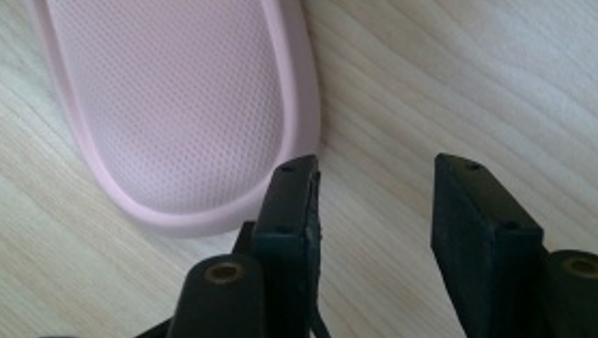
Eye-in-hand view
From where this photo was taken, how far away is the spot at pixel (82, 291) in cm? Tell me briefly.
About 19.3 cm from the camera.
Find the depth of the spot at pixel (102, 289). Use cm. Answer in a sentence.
That's 19.2 cm.
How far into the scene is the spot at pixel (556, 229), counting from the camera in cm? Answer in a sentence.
Its depth is about 17.3 cm.
